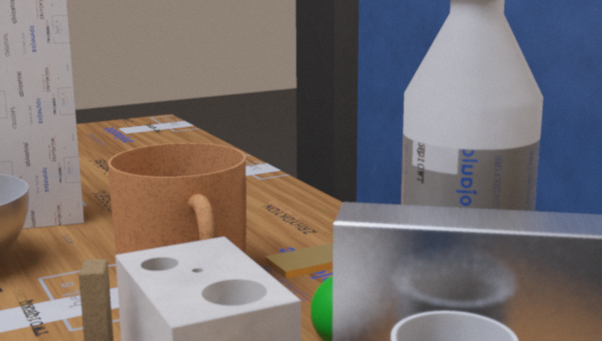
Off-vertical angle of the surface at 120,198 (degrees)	1°
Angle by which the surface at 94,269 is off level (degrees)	2°
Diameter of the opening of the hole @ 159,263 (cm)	1.9 centimeters
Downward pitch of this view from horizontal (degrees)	16°
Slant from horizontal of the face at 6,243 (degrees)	60°
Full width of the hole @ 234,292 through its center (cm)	3.1 centimeters
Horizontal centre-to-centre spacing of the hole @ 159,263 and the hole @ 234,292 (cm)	5.4 centimeters
